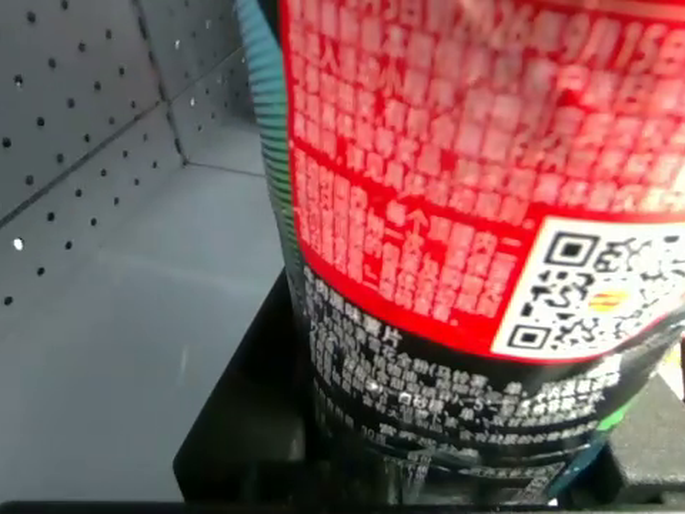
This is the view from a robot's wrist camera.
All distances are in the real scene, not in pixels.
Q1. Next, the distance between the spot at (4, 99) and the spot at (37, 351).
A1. 5 in

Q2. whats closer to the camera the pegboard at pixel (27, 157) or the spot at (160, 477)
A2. the spot at (160, 477)

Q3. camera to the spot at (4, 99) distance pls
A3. 10 in

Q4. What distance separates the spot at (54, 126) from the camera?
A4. 11 in

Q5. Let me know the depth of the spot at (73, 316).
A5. 11 in

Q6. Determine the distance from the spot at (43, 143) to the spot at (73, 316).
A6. 4 in

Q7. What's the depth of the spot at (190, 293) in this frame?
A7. 12 in

